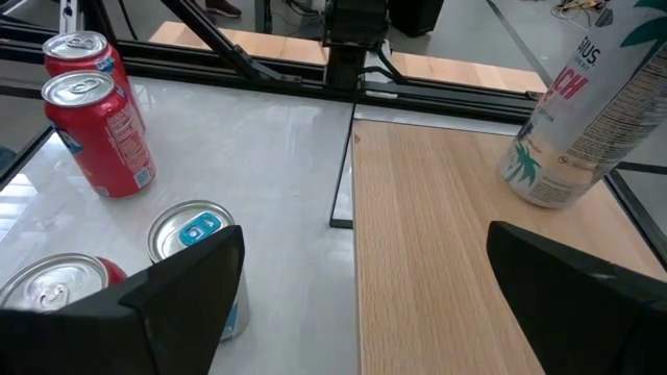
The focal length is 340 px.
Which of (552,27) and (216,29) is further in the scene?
(552,27)

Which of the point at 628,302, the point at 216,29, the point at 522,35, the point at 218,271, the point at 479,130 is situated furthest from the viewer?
the point at 522,35

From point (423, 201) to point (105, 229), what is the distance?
32.2 centimetres

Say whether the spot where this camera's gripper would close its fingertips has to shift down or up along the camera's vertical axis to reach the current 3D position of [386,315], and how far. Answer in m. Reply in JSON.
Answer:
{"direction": "down", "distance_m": 0.049}

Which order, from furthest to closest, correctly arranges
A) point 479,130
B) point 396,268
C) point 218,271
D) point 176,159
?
point 479,130, point 176,159, point 396,268, point 218,271

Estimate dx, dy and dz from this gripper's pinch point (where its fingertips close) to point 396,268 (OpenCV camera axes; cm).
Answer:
(2.6, 2.8, 8.5)

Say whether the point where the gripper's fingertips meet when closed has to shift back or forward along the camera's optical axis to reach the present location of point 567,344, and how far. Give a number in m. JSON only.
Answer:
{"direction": "back", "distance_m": 0.033}

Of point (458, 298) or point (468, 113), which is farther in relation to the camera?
point (468, 113)

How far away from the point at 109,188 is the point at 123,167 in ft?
0.103

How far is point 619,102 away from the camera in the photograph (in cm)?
18.1

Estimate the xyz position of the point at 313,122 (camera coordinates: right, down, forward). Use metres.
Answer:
(-0.028, -0.093, 0.496)

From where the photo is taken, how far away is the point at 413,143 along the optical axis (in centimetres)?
26.5

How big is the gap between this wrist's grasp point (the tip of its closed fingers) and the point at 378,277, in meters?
0.088

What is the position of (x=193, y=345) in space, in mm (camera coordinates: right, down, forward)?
(-31, 36, 76)

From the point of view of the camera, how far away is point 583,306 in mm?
72

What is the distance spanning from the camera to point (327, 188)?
16.54 inches

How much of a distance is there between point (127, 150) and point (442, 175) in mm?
295

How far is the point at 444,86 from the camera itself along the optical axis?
556mm

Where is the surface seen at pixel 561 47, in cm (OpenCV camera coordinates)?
(191.6, -116.2, 280.7)

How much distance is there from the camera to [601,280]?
0.071 meters

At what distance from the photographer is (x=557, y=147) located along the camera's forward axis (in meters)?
0.215

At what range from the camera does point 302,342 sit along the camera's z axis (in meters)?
0.302

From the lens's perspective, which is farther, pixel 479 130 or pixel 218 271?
pixel 479 130

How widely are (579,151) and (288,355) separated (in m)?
0.269

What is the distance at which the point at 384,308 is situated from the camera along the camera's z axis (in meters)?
0.178

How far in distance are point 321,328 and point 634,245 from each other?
0.813 feet

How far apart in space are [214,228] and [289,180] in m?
0.214
